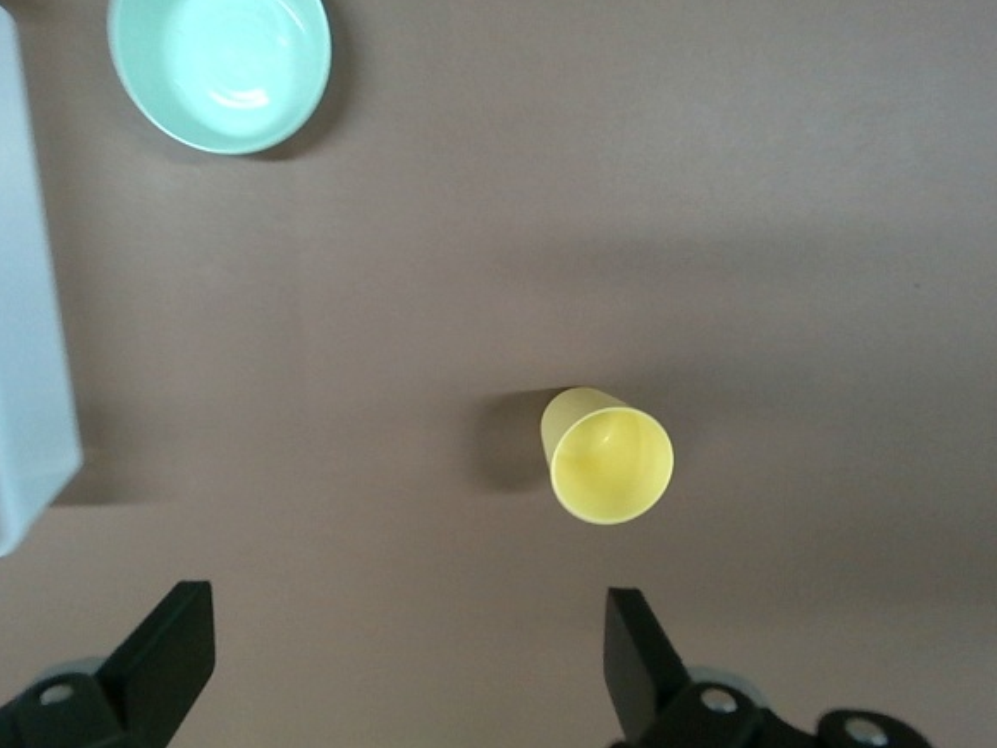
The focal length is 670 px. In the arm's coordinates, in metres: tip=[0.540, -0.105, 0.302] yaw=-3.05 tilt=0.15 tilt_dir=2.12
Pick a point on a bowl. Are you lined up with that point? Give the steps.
Bowl: at (219, 38)
Going straight down, the gripper lands at: (408, 365)
Gap right in the image ~ -0.109 m
Gap up in the image ~ 0.212 m
Image right, in the arm's axes = (cos(yaw), sin(yaw)) = (cos(-3.05), sin(-3.05)) = (-0.996, -0.091)
Image up, in the arm's axes = (-sin(yaw), cos(yaw)) = (0.091, -0.996)
Move = gap right * image right + gap up * image up = -0.109 * (-0.996, -0.091) + 0.212 * (0.091, -0.996) = (0.128, -0.201) m
Goal = tip + move = (0.540, -0.105) + (0.128, -0.201) = (0.668, -0.306) m
Distance to move = sqrt(0.128**2 + (-0.201)**2) = 0.238 m
Lined up (within 0.02 m)? 0.238 >= 0.02, so no
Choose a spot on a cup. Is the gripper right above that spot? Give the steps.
Cup: at (609, 451)
Going straight down, the gripper lands at: (408, 365)
Gap right in the image ~ 0.141 m
Gap up in the image ~ -0.064 m
Image right, in the arm's axes = (cos(yaw), sin(yaw)) = (cos(-3.05), sin(-3.05)) = (-0.996, -0.091)
Image up, in the arm's axes = (-sin(yaw), cos(yaw)) = (0.091, -0.996)
Move = gap right * image right + gap up * image up = 0.141 * (-0.996, -0.091) + (-0.064) * (0.091, -0.996) = (-0.146, 0.051) m
Goal = tip + move = (0.540, -0.105) + (-0.146, 0.051) = (0.394, -0.054) m
Distance to move = sqrt((-0.146)**2 + 0.051**2) = 0.155 m
Lined up (within 0.02 m)? 0.155 >= 0.02, so no
